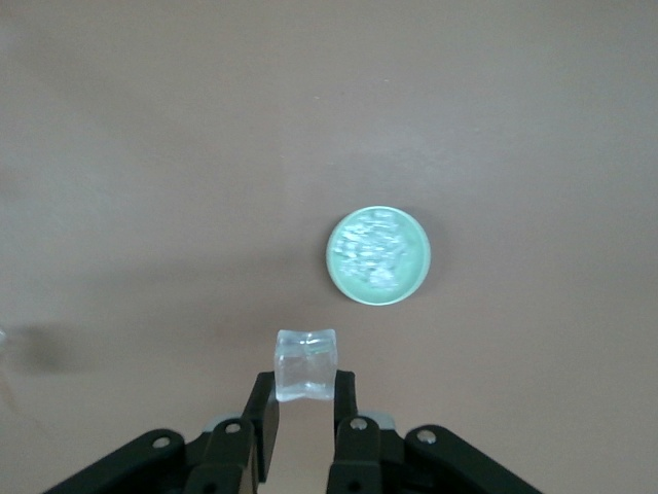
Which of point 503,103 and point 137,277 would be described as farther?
point 137,277

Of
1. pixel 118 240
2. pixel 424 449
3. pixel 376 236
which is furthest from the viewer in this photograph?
pixel 118 240

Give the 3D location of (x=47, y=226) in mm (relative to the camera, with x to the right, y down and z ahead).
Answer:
(-430, -33, 597)

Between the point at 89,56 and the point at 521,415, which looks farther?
the point at 521,415

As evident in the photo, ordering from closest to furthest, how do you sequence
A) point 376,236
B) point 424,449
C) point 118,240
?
point 424,449 → point 376,236 → point 118,240

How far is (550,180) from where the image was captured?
56.9 cm

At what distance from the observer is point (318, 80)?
56.2cm

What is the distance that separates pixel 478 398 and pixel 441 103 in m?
0.446

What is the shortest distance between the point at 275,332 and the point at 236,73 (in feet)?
1.257

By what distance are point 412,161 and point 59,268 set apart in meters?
0.557

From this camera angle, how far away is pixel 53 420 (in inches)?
24.92

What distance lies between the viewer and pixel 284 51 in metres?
0.559

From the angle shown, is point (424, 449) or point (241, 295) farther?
point (241, 295)

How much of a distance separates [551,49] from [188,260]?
60.1 centimetres

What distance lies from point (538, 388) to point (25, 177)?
2.756ft

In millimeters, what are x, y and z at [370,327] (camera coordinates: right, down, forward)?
(59, 120, 602)

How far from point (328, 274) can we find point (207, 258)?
0.183 meters

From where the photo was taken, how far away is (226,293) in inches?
23.69

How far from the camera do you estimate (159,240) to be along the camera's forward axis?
1.953 ft

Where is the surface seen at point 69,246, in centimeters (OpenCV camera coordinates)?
(-39.8, -0.3, 60.0)

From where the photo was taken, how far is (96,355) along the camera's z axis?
0.619 meters

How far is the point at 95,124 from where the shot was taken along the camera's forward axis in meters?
0.578

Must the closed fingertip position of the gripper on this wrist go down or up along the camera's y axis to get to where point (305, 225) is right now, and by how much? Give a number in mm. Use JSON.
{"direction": "up", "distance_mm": 93}

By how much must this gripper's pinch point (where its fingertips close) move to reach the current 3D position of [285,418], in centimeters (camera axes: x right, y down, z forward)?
(-6.1, 20.7, 45.9)

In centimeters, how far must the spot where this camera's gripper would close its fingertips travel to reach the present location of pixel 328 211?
43.5

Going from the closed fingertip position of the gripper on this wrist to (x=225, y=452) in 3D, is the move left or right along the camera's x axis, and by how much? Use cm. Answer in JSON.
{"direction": "left", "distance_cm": 1.7}

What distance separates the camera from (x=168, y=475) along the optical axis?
10.3 cm
